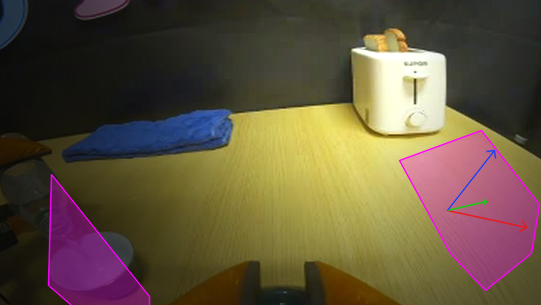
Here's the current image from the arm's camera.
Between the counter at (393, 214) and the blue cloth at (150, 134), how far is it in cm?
49.4

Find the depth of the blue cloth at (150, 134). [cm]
59.6

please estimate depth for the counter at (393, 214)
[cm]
31.0

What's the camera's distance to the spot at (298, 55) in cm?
63.0

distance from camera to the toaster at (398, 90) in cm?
47.4

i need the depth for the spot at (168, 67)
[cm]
61.6

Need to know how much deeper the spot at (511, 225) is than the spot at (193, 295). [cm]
14.4

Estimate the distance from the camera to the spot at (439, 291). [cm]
19.8

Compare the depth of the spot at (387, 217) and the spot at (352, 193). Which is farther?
spot at (352, 193)

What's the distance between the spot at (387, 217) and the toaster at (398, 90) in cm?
27.5

